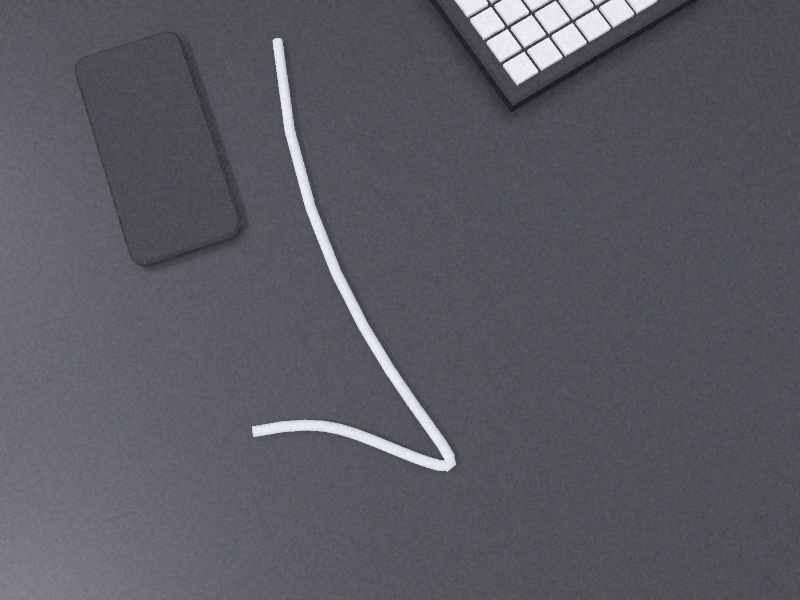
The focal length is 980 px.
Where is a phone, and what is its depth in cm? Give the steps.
Position in the image: (157, 149)
Opposite edges: (103, 165), (211, 131)
Apparent size = sqrt((211 - 103)^2 + (165 - 131)^2) = 113 px
True size: about 7.1 cm
Distance = focal length * true size / apparent size = 980 * 7.1 / 113 = 61.6 cm
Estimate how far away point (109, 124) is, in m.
0.62
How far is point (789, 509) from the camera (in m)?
0.58
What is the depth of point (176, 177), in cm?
61.7
